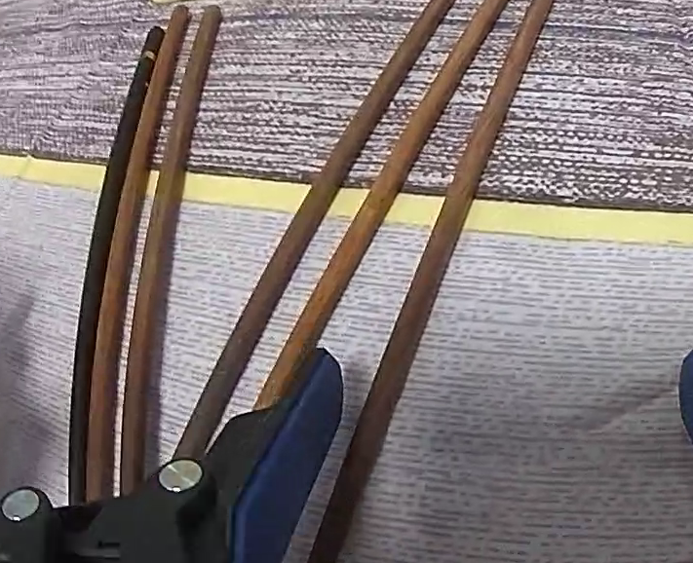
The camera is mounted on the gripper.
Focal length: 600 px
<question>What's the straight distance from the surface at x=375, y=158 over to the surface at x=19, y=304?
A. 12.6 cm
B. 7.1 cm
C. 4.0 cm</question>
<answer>A</answer>
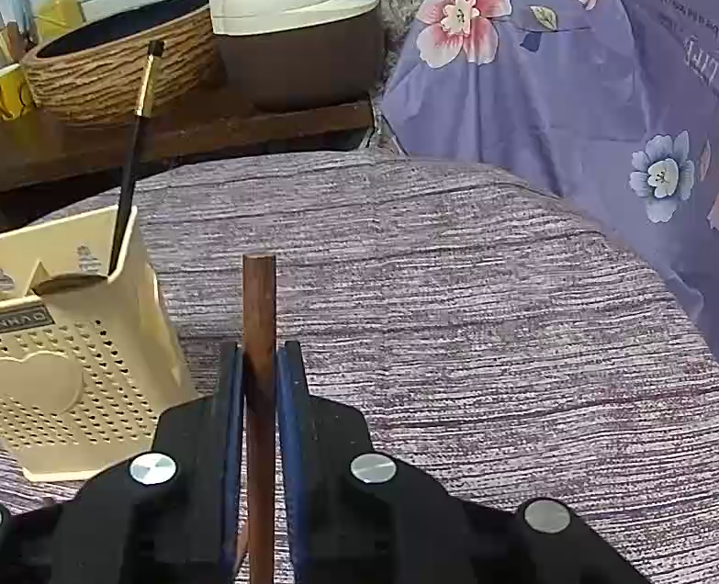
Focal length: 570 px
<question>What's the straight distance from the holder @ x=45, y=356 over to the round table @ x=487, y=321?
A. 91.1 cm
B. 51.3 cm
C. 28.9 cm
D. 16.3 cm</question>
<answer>C</answer>
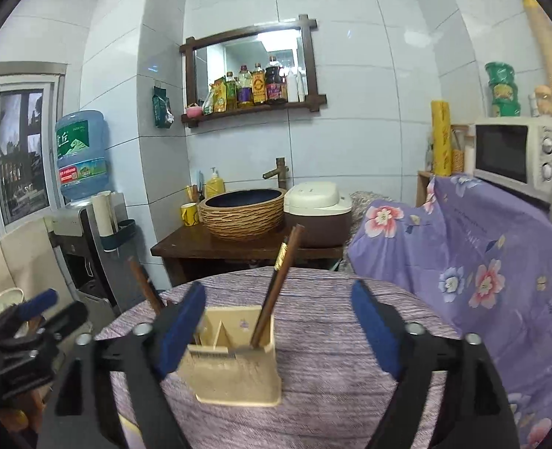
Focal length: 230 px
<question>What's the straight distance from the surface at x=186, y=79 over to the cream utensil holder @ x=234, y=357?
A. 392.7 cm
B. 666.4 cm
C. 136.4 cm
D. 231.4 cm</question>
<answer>C</answer>
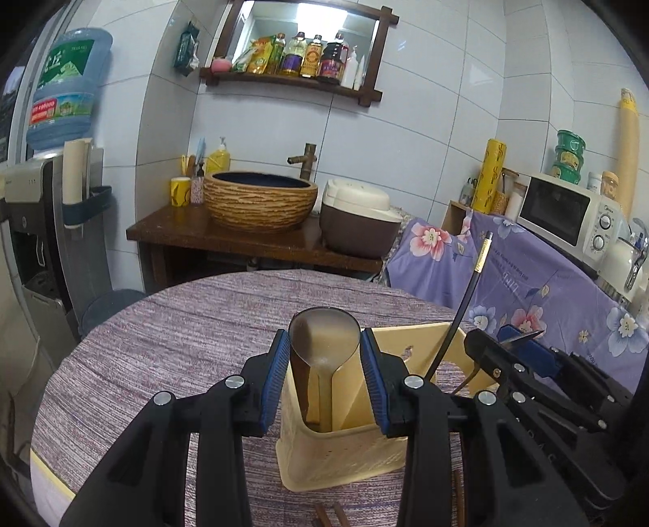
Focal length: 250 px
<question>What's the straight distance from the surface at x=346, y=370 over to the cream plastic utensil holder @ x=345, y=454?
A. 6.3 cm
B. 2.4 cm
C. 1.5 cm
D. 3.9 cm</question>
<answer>A</answer>
